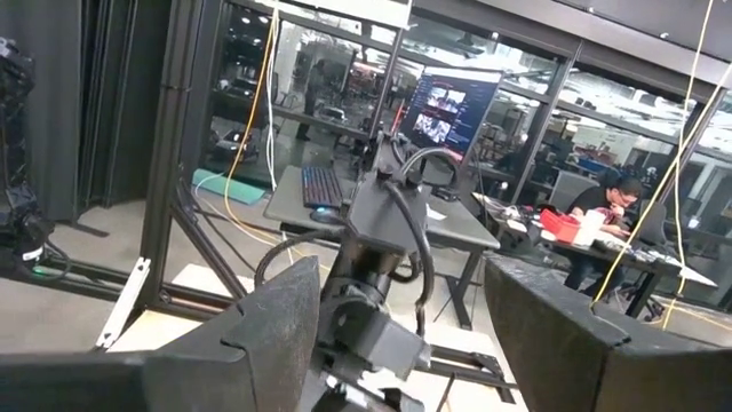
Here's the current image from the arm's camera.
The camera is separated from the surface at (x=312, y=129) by 12.2ft.
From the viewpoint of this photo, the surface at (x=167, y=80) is 1.9ft away.
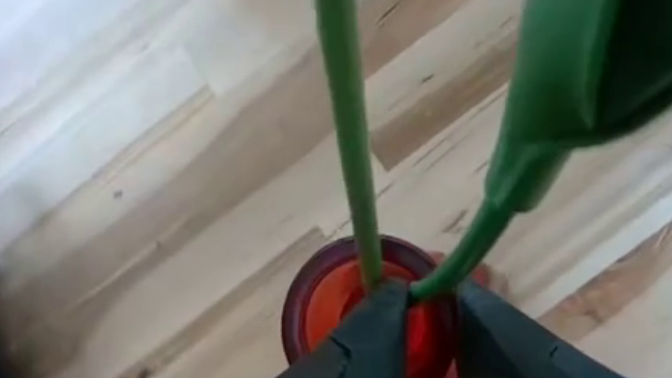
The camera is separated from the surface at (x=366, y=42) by 0.8ft.
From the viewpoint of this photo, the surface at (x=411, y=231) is 0.7ft away.
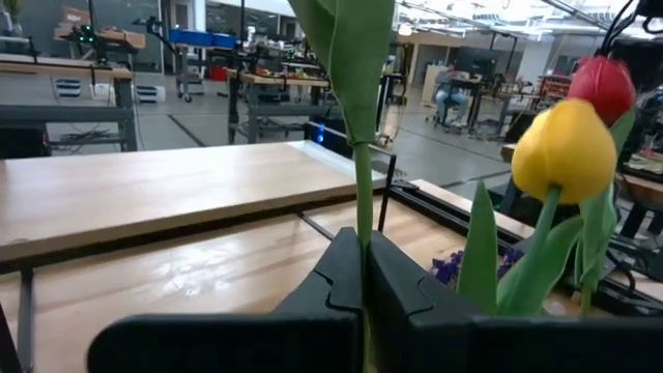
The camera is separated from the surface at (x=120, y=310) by 1.2ft.
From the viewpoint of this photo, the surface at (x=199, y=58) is 18.0ft away.
